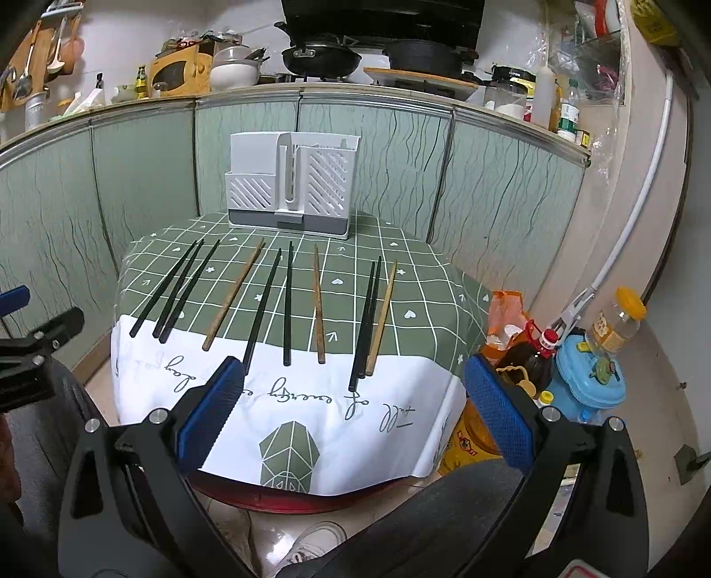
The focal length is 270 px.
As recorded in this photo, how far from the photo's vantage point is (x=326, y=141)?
46.8cm

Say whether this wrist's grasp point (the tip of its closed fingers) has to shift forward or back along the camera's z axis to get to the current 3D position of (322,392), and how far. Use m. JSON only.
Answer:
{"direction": "forward", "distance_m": 0.105}

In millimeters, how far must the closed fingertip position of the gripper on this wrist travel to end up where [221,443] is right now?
148

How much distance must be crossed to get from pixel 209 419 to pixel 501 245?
85.6cm

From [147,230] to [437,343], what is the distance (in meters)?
0.966

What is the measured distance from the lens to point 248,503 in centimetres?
24.5

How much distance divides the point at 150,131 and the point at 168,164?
0.158 metres

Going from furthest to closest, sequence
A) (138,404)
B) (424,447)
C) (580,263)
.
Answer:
(580,263) > (424,447) > (138,404)

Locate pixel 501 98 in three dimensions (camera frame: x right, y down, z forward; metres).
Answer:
(0.447, -0.558, 0.591)

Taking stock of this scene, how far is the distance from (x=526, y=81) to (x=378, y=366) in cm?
109.9

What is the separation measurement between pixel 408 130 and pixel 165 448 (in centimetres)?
79.7

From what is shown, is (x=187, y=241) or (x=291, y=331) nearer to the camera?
(x=291, y=331)

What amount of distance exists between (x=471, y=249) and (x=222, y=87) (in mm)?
1007

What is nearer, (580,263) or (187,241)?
(187,241)

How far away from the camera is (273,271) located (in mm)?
382

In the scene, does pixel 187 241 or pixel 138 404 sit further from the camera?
pixel 187 241

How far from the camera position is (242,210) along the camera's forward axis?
1.570 ft

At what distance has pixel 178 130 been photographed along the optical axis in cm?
72.6

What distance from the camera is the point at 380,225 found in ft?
1.910

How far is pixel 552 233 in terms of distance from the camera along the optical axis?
676 mm

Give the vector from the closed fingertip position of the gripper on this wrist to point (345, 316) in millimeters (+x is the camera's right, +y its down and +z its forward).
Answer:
(-9, 3, 200)

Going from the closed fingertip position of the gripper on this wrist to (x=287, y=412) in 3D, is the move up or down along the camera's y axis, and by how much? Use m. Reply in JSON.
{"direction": "down", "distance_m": 0.073}

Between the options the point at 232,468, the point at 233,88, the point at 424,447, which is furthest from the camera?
the point at 233,88

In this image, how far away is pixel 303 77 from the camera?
816mm

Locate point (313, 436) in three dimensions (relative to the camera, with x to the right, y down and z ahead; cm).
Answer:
(-3.2, 12.5, 19.8)

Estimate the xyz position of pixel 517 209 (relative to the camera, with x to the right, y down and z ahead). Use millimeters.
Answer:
(481, -219, 674)

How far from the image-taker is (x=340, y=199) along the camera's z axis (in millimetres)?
453
